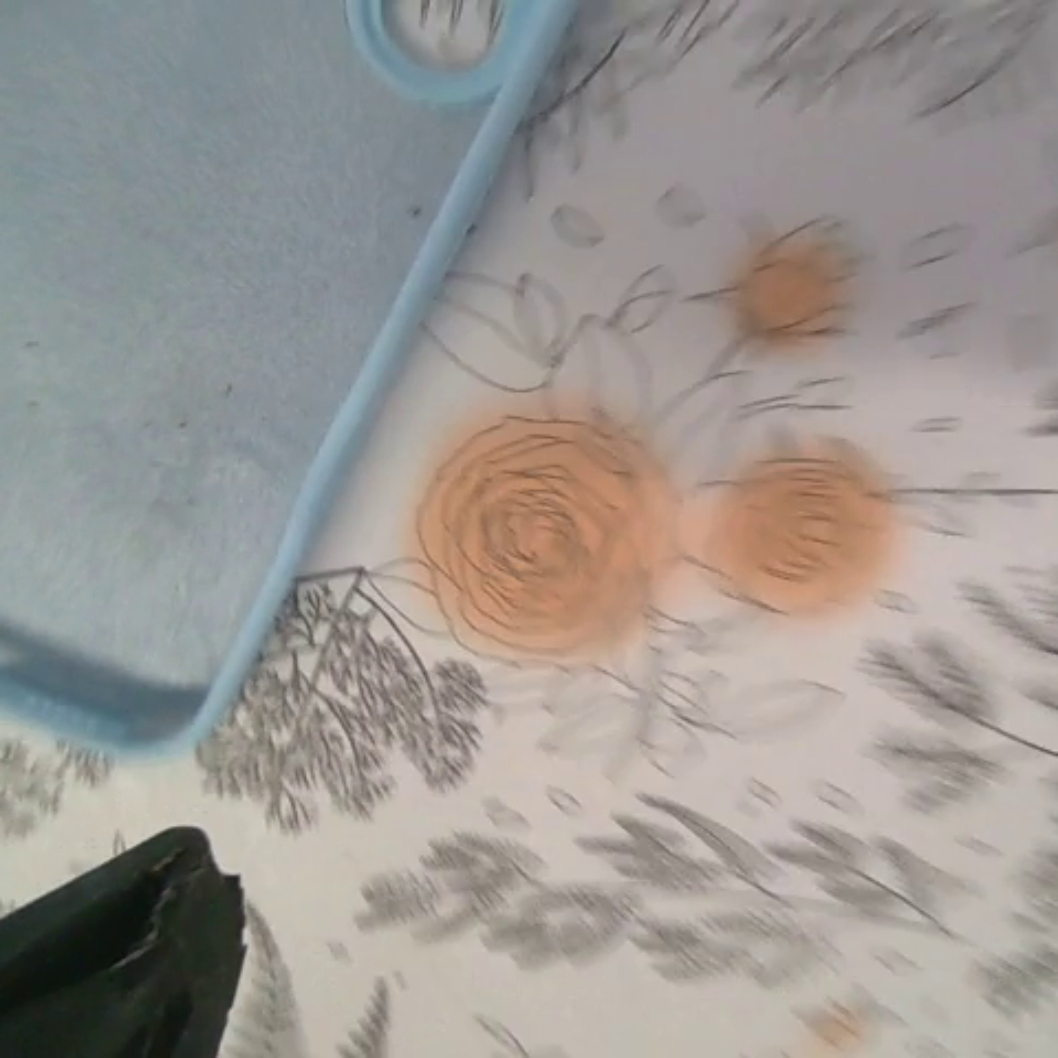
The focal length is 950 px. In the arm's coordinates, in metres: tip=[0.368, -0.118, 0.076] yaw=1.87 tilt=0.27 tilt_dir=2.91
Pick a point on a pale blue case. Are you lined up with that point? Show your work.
Pale blue case: at (137, 197)
Spot straight below the gripper: (636, 650)
Offset right in the picture ≈ -0.072 m
Offset up in the picture ≈ 0.076 m
Picture right, in the arm's axes = (cos(yaw), sin(yaw)) = (cos(1.87), sin(1.87)) = (-0.295, 0.956)
Picture up, in the arm's axes = (-sin(yaw), cos(yaw)) = (-0.956, -0.295)
Move = offset right * picture right + offset up * picture up = -0.072 * (-0.295, 0.956) + 0.076 * (-0.956, -0.295) = (-0.051, -0.091) m
Goal = tip + move = (0.368, -0.118) + (-0.051, -0.091) = (0.317, -0.209) m
Length of the move = sqrt((-0.051)^2 + (-0.091)^2) = 0.104 m
Lined up (within 0.02 m)? 0.104 >= 0.02, so no
